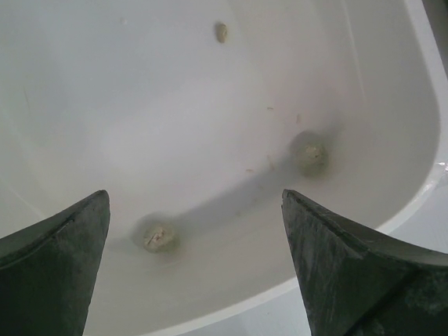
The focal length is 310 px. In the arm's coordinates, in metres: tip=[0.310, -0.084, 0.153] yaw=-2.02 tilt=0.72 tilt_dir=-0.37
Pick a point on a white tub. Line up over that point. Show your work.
White tub: pixel (93, 81)
Spot straight below the gripper: (208, 156)
Error right in the image ~ -0.103 m
Error up in the image ~ 0.069 m
Image right, in the arm's axes = (cos(yaw), sin(yaw)) = (cos(-2.02), sin(-2.02)) = (-0.434, -0.901)
Image up, in the arm's axes = (-sin(yaw), cos(yaw)) = (0.901, -0.434)
Move = error right * image right + error up * image up = -0.103 * (-0.434, -0.901) + 0.069 * (0.901, -0.434) = (0.107, 0.063) m
New position = tip + move = (0.310, -0.084) + (0.107, 0.063) = (0.417, -0.021) m
Distance to move = sqrt(0.107**2 + 0.063**2) = 0.124 m
Lined up to begin with (within 0.02 m)? 0.124 >= 0.02, so no
